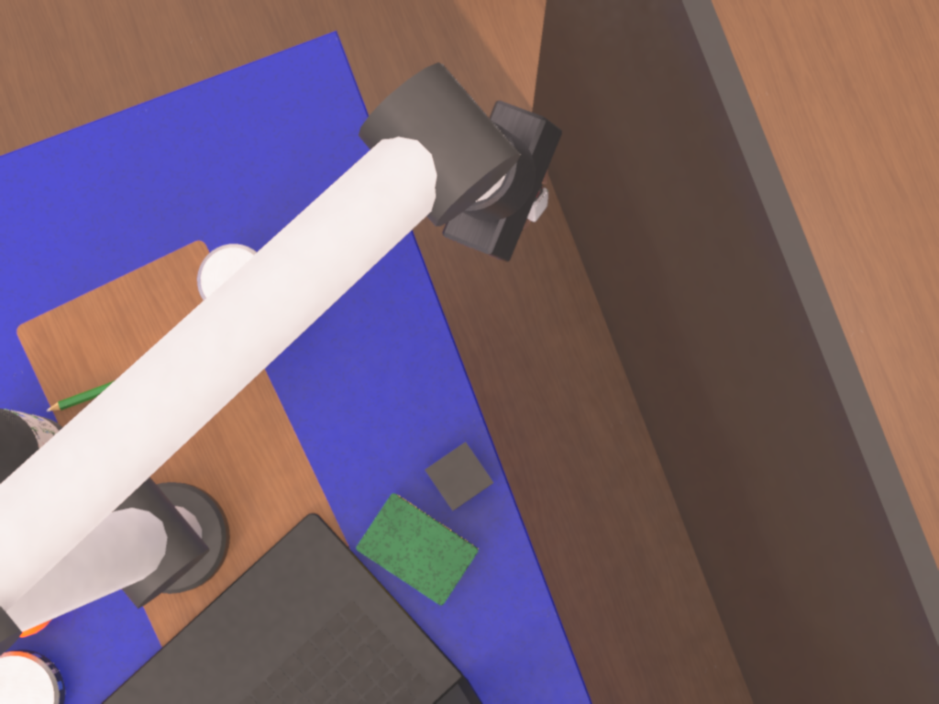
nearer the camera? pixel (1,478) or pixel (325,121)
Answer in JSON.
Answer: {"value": "pixel (1,478)"}
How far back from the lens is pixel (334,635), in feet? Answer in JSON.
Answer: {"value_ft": 5.8}
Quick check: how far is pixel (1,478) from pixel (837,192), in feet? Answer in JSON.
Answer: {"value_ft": 5.1}
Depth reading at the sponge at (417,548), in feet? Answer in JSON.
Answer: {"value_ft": 5.7}
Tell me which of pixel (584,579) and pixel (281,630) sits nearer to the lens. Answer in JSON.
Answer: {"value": "pixel (281,630)"}
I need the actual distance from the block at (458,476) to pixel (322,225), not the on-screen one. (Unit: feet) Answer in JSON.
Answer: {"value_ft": 1.7}
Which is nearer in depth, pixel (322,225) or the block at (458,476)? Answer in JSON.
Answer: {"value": "pixel (322,225)"}
